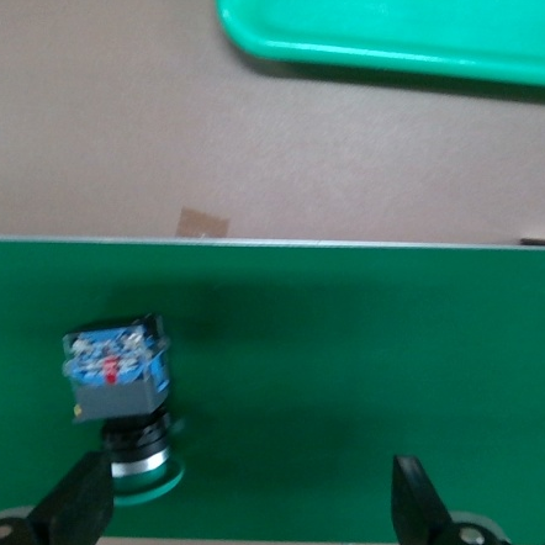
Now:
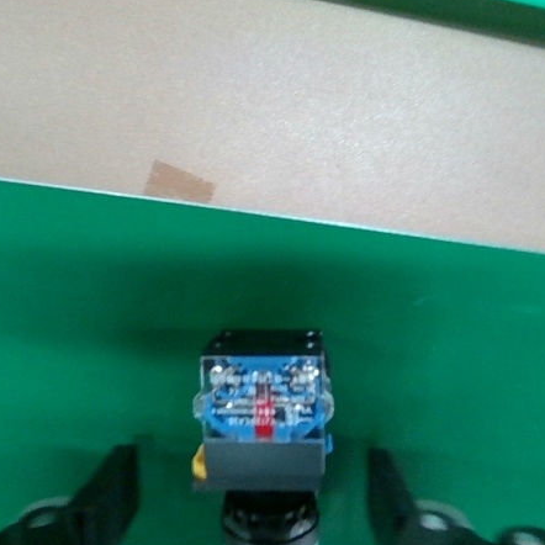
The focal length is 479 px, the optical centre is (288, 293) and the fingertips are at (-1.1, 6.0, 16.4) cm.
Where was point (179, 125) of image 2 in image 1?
[197, 179]
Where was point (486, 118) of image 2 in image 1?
[423, 150]
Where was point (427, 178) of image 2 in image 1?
[384, 198]
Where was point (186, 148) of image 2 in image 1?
[205, 196]
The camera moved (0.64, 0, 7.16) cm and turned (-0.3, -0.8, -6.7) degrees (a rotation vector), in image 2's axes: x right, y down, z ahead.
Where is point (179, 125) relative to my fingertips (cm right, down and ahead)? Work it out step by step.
Same point in image 1: (197, 179)
Lens distortion: small
Without the rotation = (197, 179) rotated by (0.3, 0.8, 6.7) degrees = (218, 167)
Shift in y = 167 - 125 = 42 px
Pixels from centre = 167 - 293 = -126 px
Depth = (focal length · move down - pixels from centre · move ahead) / shift = (479 · 0 - (-126) · 7.16) / 42 = (0 - (-902.16)) / 42 = 902.16 / 42 = 21.5 cm
Right of the camera = (x - centre x) · depth / focal length = (179 - 288) · 21.5 / 479 = -4.9 cm
Down from the camera = (y - centre y) · depth / focal length = (125 - 293) · 21.5 / 479 = -7.5 cm
Offset = (right, down, depth) - fingertips = (-4.9, -7.5, 21.5) - (-1.1, 6.0, 16.4) = (-3.8, -13.5, 5.1) cm
Is that point where the fingertips would close? no
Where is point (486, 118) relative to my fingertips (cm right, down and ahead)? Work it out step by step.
Same point in image 1: (423, 150)
Lens distortion: small
Without the rotation = (423, 150) rotated by (0.3, 0.8, 6.7) degrees = (446, 164)
Shift in y = 164 - 118 = 46 px
Pixels from centre = 164 - 293 = -129 px
Depth = (focal length · move down - pixels from centre · move ahead) / shift = (479 · 0 - (-129) · 7.16) / 46 = (0 - (-923.64)) / 46 = 923.64 / 46 = 20.1 cm
Right of the camera = (x - centre x) · depth / focal length = (486 - 288) · 20.1 / 479 = 8.3 cm
Down from the camera = (y - centre y) · depth / focal length = (118 - 293) · 20.1 / 479 = -7.3 cm
Offset = (right, down, depth) - fingertips = (8.3, -7.3, 20.1) - (-1.1, 6.0, 16.4) = (9.4, -13.3, 3.7) cm
Is that point where the fingertips would close? no
